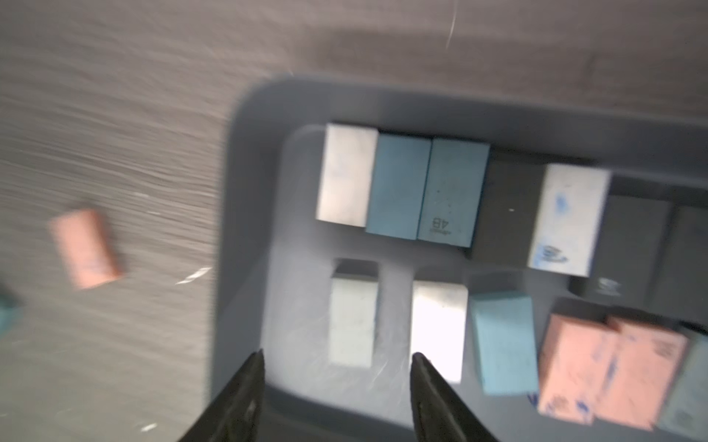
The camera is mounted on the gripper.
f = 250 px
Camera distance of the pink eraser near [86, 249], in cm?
15.6 cm
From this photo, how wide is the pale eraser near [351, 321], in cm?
2.5 cm
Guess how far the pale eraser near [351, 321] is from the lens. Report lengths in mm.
132 mm
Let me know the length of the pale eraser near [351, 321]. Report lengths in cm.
4.6 cm
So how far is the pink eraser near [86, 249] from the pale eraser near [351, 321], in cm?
17.1 cm
